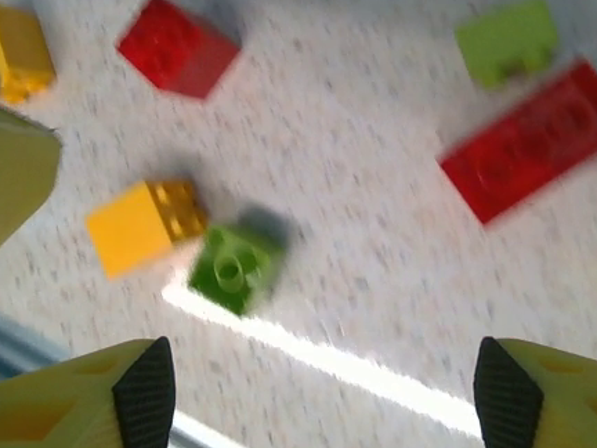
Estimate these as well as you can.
Width across the orange-yellow brick at [140, 227], please. Use cm. No need to be exact. Tell me briefly.
Answer:
Approximately 3 cm.
Tell me how long the orange-yellow brick at [140, 227] is, end to end. Use cm. No need to be exact. Tell me briefly.
Answer:
Best guess, 5 cm.
Find the distance between the orange-yellow brick at [140, 227] and the red lego at [570, 120]. Use cm. No need to be exact. Tell me briefly.
Answer:
18 cm
For this photo, is the red lego at [570, 120] or the orange-yellow brick at [140, 227] closer to the camera? Answer in a sentence.
Answer:
The red lego is closest.
